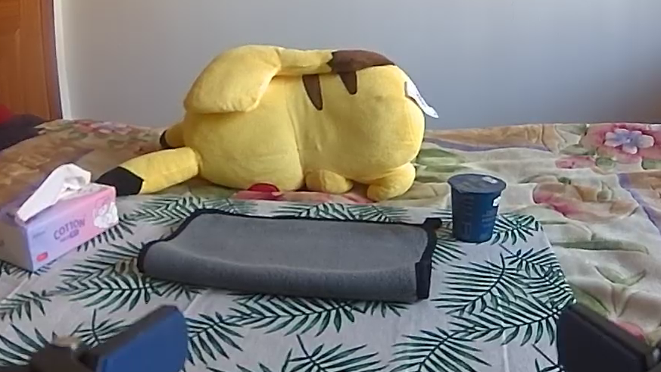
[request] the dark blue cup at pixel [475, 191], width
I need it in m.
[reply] 0.05 m
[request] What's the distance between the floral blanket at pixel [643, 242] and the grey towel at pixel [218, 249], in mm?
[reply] 518 mm
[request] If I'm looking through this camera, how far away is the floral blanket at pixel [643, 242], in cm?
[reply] 66 cm
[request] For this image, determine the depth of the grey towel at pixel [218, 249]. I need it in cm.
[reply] 58 cm
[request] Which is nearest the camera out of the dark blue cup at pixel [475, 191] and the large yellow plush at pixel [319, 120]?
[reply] The dark blue cup
